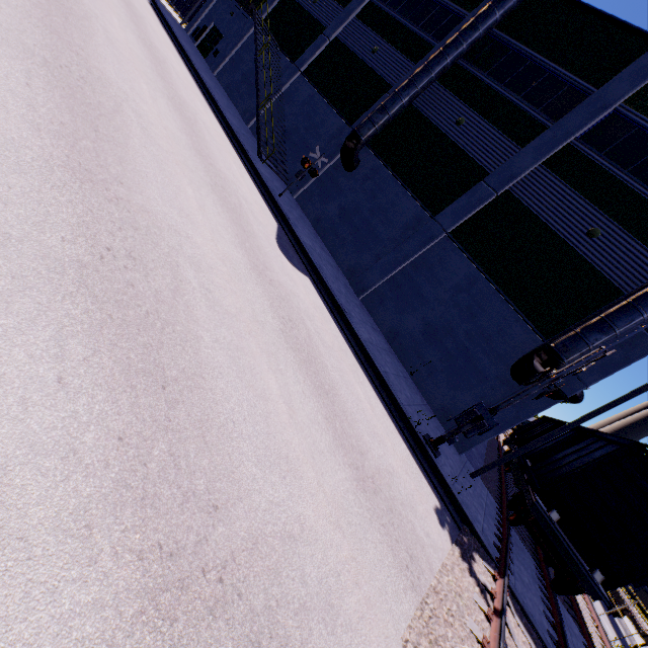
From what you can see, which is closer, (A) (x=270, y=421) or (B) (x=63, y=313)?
(B) (x=63, y=313)

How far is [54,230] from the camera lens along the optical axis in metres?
3.48

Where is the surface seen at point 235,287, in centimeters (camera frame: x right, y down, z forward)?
(-170, -71, 621)

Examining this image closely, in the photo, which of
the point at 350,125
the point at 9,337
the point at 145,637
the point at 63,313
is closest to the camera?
the point at 145,637

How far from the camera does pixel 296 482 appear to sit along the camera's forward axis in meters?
4.16

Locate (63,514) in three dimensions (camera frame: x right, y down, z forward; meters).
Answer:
(-1.69, 1.24, 2.10)

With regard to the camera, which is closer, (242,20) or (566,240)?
(566,240)

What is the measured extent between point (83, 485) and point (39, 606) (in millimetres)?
668

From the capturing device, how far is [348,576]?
3.88 meters

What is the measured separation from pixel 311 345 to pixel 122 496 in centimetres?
533

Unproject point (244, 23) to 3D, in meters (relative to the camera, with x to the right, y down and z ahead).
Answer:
(-6.36, -24.00, 25.91)

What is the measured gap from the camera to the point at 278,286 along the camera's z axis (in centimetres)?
829

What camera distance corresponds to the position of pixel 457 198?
14812 millimetres

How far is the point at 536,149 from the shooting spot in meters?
13.5

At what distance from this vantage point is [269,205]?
13.5m

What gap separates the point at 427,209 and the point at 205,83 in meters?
14.7

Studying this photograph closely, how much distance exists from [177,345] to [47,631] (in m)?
2.60

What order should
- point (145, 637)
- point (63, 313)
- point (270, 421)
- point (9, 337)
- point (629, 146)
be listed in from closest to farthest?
point (145, 637)
point (9, 337)
point (63, 313)
point (270, 421)
point (629, 146)

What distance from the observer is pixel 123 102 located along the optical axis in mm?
7324

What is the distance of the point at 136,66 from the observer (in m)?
10.1

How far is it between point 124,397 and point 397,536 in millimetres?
4853

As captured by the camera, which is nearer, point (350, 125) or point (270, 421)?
point (270, 421)

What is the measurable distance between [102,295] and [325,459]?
148 inches
